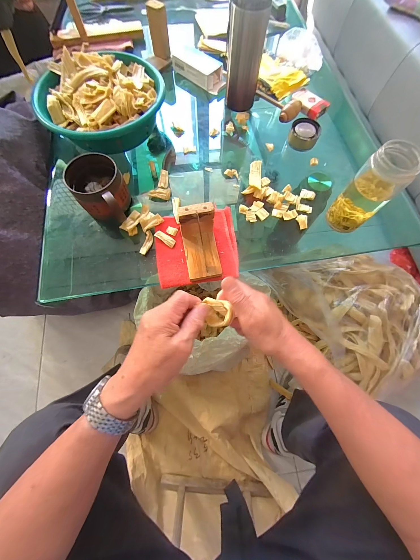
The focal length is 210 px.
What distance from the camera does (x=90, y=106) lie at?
0.437 m

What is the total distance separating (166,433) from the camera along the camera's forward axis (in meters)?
0.663

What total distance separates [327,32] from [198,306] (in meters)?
1.652

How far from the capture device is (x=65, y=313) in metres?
0.659

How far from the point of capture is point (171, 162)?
0.816 meters

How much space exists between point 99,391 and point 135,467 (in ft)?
1.826

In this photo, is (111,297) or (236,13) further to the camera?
(111,297)

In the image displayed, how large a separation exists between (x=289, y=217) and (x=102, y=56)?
56.5 centimetres

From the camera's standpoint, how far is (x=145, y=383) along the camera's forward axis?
23.1cm

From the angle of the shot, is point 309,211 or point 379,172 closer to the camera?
point 379,172

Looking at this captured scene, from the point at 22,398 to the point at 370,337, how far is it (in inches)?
44.70

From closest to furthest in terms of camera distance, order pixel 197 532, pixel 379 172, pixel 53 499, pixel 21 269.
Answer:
1. pixel 53 499
2. pixel 379 172
3. pixel 21 269
4. pixel 197 532

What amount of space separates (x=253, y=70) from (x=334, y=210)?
0.379 metres

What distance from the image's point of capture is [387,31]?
2.412 ft

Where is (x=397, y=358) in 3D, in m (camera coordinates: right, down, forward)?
(0.564, 0.237, 0.645)

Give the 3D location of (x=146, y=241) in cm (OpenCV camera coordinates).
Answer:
(-12.5, -7.6, 42.1)

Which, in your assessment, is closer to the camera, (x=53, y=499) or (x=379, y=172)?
(x=53, y=499)

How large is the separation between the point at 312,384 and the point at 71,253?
0.460 m

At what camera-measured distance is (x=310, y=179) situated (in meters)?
0.492

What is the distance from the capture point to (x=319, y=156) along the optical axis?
2.343 ft

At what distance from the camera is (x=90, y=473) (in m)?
0.229

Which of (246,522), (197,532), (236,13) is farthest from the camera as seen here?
(197,532)

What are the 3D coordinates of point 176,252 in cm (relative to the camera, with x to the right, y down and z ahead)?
(-6.5, -5.3, 41.4)
